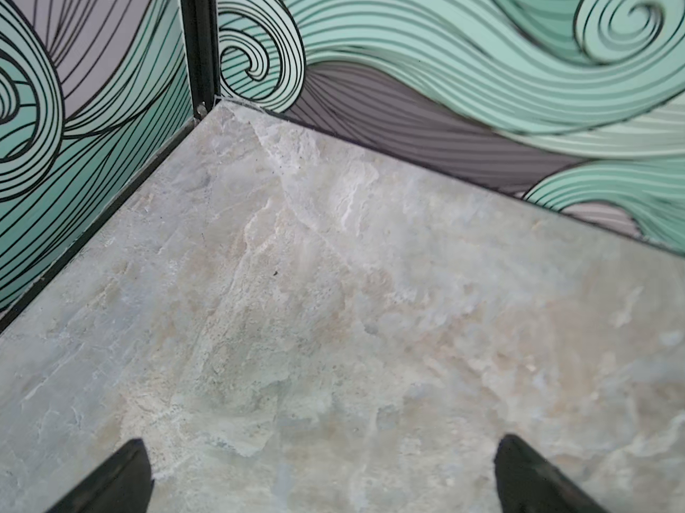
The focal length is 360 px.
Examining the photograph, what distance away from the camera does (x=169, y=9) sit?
1.230 ft

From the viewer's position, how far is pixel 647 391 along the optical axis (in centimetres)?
32.9

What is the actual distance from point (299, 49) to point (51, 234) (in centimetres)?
32.7

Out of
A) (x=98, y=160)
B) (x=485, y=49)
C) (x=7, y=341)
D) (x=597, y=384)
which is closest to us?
(x=7, y=341)

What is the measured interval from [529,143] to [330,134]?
0.25 m

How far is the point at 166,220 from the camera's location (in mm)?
322

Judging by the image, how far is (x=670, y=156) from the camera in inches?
16.65

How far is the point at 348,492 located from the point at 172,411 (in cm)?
12.6

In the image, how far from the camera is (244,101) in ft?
1.59

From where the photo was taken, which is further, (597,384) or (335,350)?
(597,384)

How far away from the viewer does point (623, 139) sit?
1.380 feet

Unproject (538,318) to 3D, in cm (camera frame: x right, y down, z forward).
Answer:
(18.4, 5.5, 35.1)

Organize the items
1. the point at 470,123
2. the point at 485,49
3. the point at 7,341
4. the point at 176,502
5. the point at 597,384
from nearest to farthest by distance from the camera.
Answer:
the point at 176,502
the point at 7,341
the point at 597,384
the point at 485,49
the point at 470,123

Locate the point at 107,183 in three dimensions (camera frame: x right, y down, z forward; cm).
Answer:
(-25.3, -7.4, 36.5)

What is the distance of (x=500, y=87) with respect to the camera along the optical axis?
1.346 feet

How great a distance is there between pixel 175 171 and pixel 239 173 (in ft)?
0.21

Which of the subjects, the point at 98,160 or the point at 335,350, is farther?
the point at 98,160

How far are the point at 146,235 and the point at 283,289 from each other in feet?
0.43

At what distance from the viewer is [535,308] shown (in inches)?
14.08

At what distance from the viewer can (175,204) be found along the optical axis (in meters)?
0.34

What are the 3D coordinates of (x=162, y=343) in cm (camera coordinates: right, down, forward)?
(-13.5, 6.0, 25.8)

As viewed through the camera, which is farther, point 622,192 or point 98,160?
point 622,192
